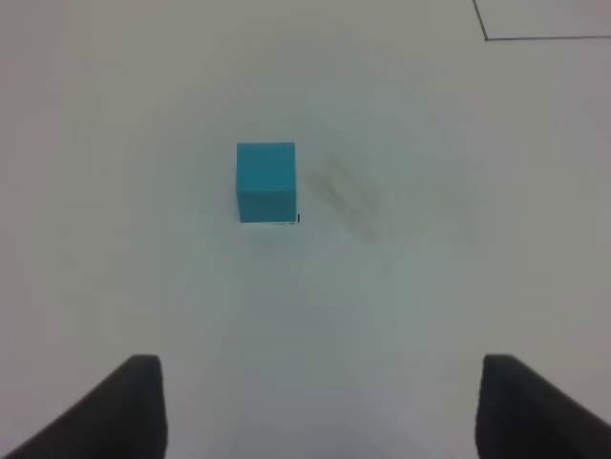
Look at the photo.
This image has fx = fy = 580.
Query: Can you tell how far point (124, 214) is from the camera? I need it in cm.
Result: 41.4 cm
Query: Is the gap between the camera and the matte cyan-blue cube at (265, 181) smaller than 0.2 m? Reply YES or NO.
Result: NO
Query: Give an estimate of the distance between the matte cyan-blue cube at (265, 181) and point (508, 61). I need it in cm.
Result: 25.3 cm
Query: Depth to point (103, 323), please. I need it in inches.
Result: 14.6 in
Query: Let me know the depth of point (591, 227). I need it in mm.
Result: 404 mm
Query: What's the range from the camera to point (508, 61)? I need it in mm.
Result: 491 mm
